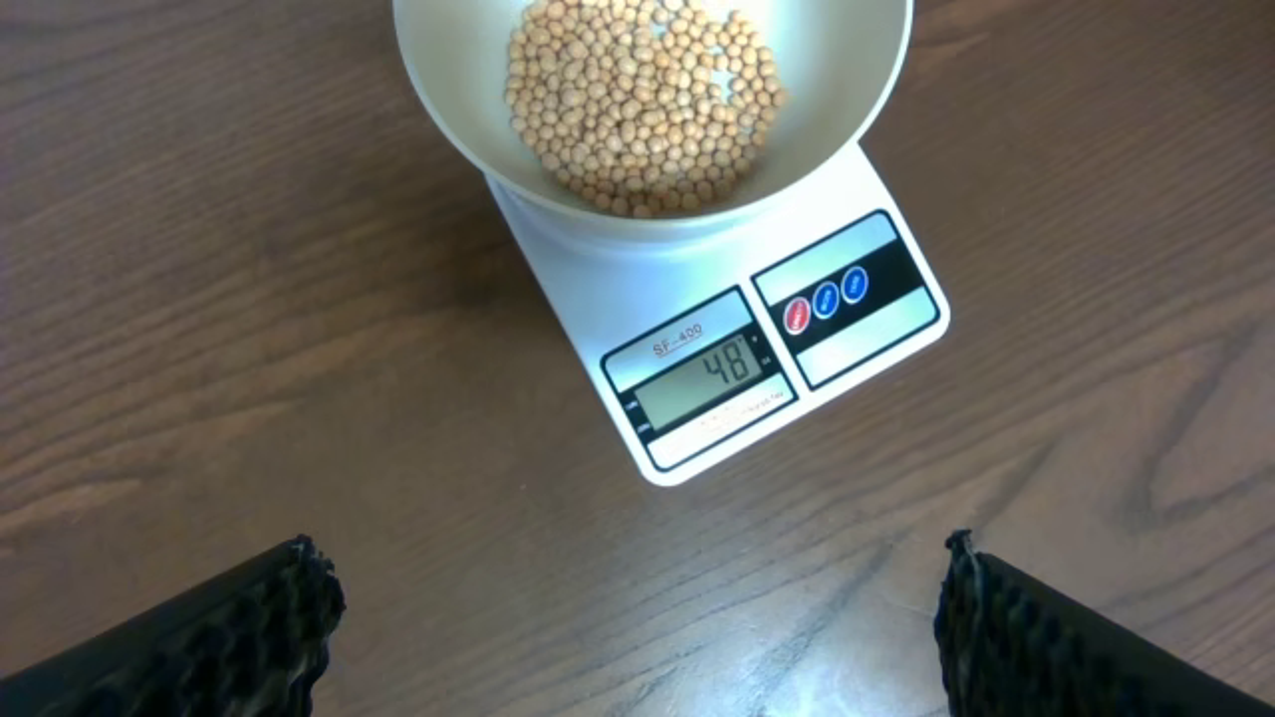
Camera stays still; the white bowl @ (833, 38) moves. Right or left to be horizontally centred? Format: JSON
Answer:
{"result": "left"}
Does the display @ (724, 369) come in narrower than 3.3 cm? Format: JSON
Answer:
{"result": true}
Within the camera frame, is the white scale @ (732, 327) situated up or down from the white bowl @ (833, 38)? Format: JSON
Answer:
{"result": "down"}
